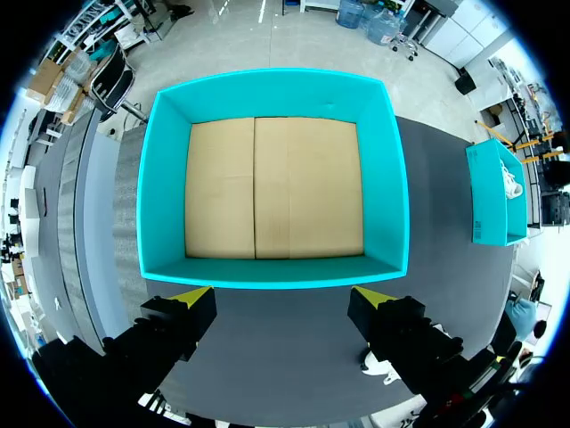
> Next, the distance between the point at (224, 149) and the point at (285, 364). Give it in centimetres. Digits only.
49.3
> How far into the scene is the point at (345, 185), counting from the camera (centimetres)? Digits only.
34.7
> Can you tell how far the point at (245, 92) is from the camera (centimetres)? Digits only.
25.8
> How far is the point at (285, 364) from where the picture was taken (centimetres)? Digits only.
34.6
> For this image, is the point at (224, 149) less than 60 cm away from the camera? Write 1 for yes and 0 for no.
1
